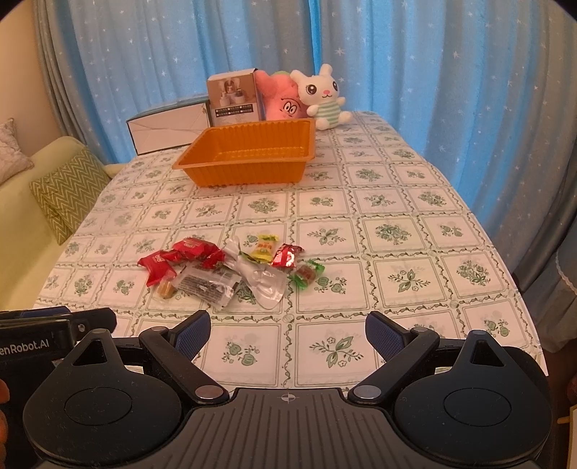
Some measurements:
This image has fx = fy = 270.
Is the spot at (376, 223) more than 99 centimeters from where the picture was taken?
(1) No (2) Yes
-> 1
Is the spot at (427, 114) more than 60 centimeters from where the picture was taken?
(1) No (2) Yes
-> 2
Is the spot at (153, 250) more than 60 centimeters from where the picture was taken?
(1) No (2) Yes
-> 1
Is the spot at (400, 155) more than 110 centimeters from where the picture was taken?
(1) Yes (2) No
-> 2
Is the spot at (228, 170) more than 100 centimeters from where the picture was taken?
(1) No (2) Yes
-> 1
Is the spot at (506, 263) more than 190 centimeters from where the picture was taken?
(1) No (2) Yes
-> 1
